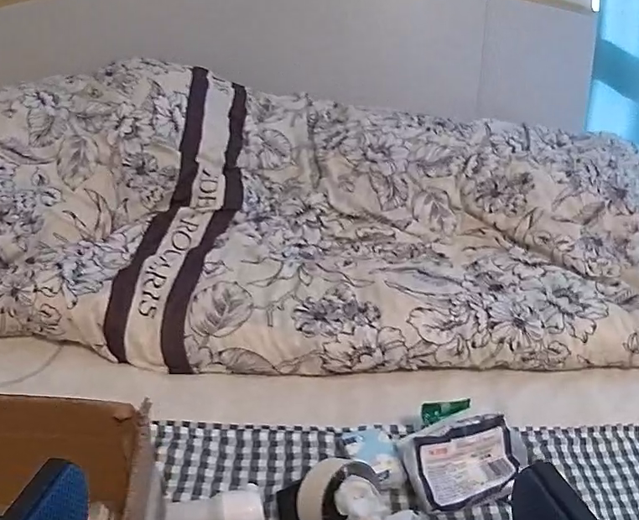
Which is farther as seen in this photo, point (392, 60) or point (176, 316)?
point (392, 60)

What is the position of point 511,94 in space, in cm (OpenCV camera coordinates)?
(52.2, -46.0, 129.4)

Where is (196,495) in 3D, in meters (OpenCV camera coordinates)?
(-0.123, 0.235, 0.472)

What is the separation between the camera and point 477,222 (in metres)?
0.891

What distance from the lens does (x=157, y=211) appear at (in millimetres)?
857

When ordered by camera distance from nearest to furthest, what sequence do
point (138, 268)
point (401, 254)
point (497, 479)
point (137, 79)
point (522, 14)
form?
point (497, 479) < point (138, 268) < point (401, 254) < point (137, 79) < point (522, 14)

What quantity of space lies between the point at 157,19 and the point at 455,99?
31.95 inches

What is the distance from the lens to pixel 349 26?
1.233m

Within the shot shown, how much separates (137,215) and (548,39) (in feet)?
3.723

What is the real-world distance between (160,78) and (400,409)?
74.5 cm

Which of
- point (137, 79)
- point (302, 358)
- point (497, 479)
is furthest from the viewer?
point (137, 79)

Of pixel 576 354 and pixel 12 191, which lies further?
pixel 12 191

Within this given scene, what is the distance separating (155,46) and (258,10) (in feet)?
0.940

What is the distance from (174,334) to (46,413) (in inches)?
11.41

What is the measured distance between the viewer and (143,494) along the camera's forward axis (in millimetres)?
329

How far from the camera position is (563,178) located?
0.871m

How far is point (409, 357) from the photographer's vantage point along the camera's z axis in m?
0.656

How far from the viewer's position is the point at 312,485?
421 mm

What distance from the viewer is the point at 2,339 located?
27.76 inches

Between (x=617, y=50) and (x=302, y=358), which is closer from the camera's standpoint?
(x=302, y=358)

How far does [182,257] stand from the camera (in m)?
0.774

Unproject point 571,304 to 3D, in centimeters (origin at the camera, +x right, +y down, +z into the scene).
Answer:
(36.9, 5.6, 69.2)

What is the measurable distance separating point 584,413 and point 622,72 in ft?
3.904
